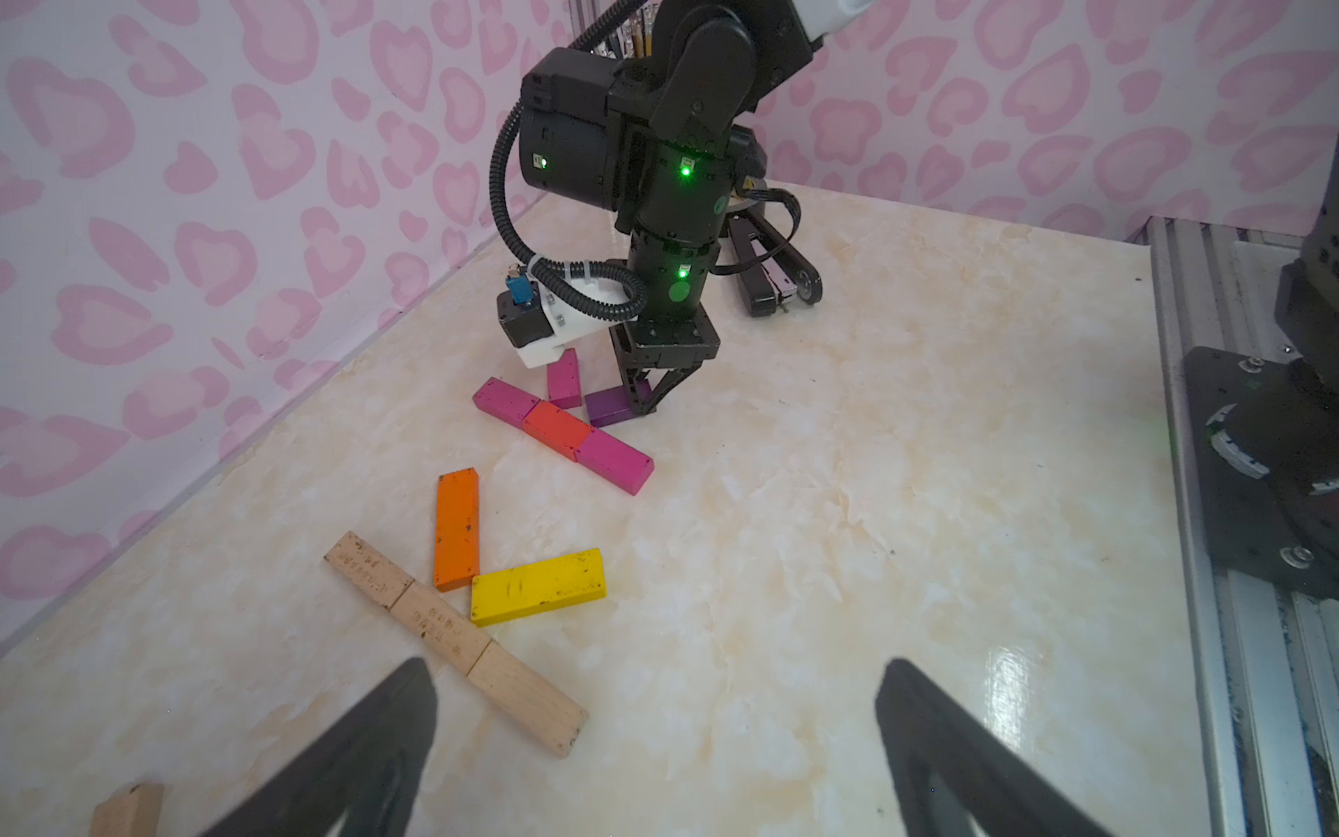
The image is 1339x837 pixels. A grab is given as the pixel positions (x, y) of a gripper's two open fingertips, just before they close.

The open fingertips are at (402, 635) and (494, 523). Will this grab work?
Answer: Yes

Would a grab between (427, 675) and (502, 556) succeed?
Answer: Yes

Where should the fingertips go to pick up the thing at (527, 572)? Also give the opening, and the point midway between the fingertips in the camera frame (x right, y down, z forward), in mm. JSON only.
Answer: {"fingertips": [[420, 663], [499, 560]], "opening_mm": 76, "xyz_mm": [-135, 126, 327]}

